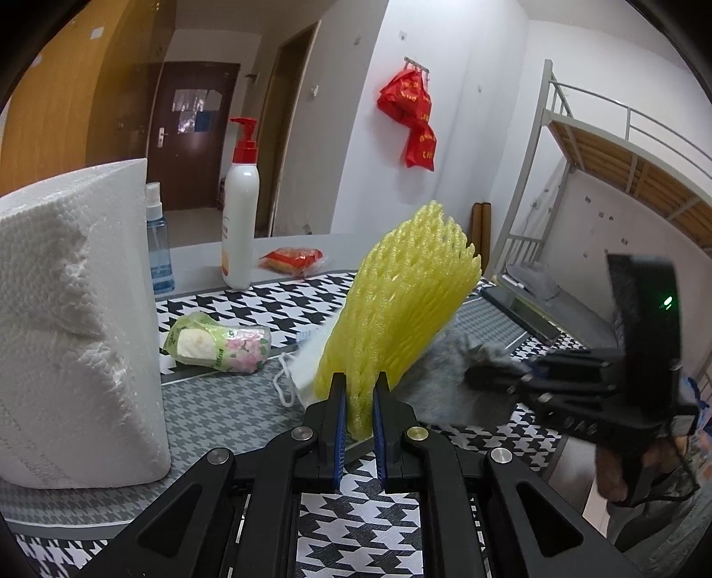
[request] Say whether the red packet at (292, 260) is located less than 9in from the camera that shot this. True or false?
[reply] False
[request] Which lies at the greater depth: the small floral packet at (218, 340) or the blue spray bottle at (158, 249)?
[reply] The blue spray bottle
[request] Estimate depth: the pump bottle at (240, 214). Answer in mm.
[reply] 260mm
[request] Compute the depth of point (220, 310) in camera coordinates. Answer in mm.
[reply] 270mm
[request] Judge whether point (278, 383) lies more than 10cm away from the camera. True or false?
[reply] True
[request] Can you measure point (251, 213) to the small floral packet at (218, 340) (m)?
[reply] 0.149m
